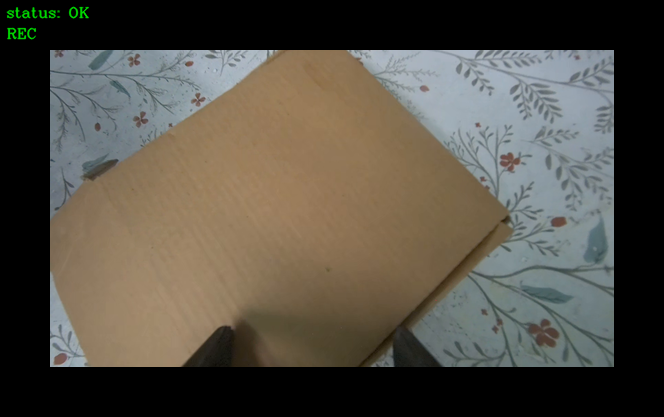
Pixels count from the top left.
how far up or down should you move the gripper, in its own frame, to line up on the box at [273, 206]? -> Should be 1.4 inches up.
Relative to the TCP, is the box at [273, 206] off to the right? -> no
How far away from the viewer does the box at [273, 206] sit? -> Around 4.5 inches.
